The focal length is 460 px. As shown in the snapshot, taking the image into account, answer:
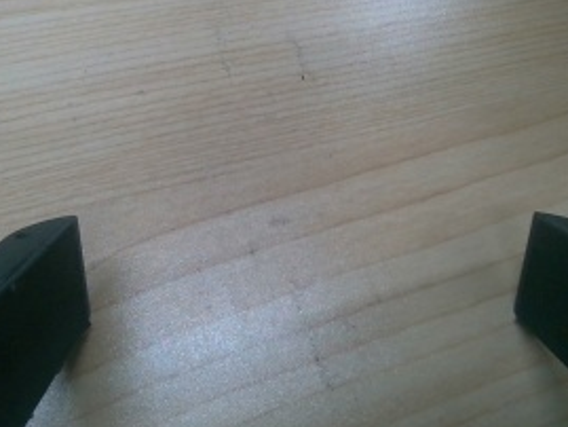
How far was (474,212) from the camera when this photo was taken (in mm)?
111

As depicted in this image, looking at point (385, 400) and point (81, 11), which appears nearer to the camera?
point (385, 400)

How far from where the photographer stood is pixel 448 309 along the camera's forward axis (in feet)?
0.330

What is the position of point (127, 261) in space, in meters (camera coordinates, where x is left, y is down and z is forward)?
(0.035, 0.011, 0.100)

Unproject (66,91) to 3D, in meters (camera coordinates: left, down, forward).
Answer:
(0.059, -0.033, 0.119)

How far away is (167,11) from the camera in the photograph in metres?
0.134

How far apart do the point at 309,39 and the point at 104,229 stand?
0.078 meters

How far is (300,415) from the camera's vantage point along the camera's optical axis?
0.293 ft

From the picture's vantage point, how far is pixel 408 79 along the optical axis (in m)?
0.128

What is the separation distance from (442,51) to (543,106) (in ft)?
0.101

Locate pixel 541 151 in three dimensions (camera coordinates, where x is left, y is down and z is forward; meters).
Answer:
(-0.065, -0.016, 0.120)

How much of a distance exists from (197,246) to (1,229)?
0.152 ft

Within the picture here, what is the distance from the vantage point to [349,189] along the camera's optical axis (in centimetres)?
11.2

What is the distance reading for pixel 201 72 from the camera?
0.124m

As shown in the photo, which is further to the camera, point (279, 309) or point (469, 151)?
point (469, 151)

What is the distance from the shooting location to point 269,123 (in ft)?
0.389

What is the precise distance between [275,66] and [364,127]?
3.1cm

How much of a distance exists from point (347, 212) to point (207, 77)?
2.11 inches

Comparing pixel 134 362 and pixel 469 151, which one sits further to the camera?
pixel 469 151

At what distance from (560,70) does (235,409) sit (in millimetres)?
124

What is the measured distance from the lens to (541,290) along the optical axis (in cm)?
8.5
